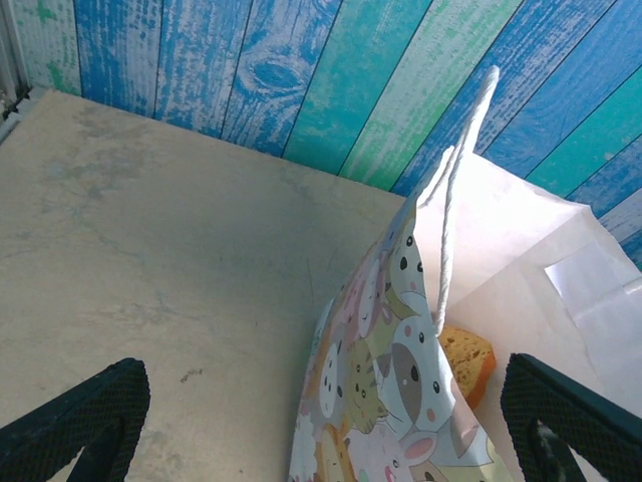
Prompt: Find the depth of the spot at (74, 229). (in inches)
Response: roughly 16.0 in

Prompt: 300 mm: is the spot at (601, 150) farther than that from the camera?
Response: yes

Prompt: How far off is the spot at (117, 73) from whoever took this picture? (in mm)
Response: roughly 507 mm

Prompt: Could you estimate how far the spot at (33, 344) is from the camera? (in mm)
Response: roughly 334 mm

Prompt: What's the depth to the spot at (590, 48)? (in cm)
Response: roughly 47.5 cm

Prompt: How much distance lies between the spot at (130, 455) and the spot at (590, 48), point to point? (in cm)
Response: roughly 60.7 cm

